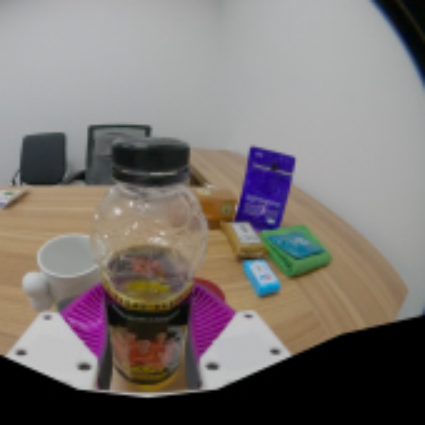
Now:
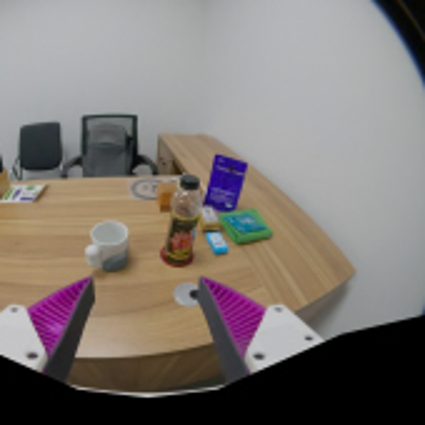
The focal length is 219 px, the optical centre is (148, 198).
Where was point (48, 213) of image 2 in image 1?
[16, 223]
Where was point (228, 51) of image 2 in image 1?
[249, 54]
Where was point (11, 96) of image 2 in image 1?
[16, 104]
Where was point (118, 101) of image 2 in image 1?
[131, 112]
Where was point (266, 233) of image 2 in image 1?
[325, 257]
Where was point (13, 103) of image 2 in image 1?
[18, 112]
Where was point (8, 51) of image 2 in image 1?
[16, 56]
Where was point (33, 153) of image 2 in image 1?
[35, 166]
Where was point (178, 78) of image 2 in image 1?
[196, 88]
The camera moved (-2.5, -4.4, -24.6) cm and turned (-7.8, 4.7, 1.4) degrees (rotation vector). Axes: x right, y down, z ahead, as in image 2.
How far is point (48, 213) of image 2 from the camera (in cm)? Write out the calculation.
Match in image 1: (16, 223)
Lens distortion: too large to triangulate
Estimated depth ≈ 69.1 cm
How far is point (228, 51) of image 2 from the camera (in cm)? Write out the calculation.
Match in image 1: (249, 54)
Lens distortion: too large to triangulate
Estimated depth ≈ 125.9 cm
